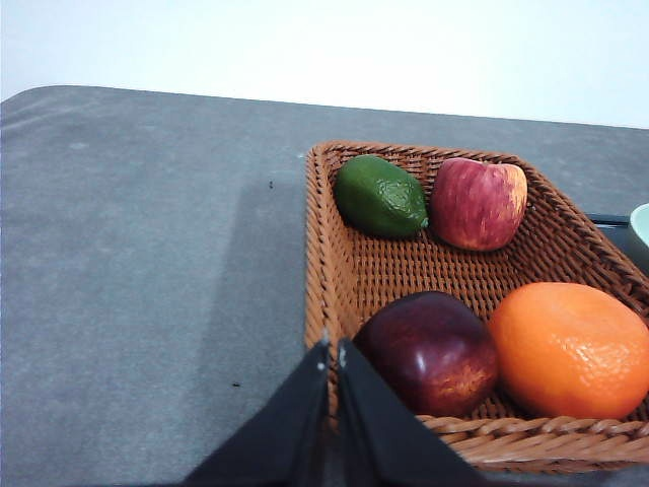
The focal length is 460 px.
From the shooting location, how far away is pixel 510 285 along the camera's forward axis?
34.1cm

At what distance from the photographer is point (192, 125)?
58.2 cm

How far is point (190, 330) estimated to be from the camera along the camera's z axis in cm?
28.6

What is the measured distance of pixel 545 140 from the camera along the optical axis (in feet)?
2.18

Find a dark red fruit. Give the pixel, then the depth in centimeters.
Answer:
(431, 351), 19.9 centimeters

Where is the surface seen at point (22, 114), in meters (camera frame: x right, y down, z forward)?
(-0.379, -0.155, 0.557)

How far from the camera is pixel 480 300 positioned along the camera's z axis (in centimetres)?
32.2

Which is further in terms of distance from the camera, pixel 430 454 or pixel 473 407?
pixel 473 407

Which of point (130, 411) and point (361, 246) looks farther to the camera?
point (361, 246)

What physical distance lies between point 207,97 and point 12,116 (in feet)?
0.81

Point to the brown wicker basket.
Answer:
[335, 264]

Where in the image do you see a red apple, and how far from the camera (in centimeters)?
(479, 203), 33.2 centimeters

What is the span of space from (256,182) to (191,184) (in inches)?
2.46

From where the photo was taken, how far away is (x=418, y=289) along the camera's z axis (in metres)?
0.33

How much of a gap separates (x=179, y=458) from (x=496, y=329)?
6.57 inches

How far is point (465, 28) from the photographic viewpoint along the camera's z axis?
657 millimetres

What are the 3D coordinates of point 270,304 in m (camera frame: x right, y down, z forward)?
(-0.046, 0.042, 0.313)

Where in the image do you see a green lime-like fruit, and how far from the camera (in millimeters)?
(382, 196), 346 millimeters

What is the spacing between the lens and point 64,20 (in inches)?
24.39

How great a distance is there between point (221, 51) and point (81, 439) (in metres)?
0.57

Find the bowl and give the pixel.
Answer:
(641,233)

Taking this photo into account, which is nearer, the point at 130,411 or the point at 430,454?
the point at 430,454
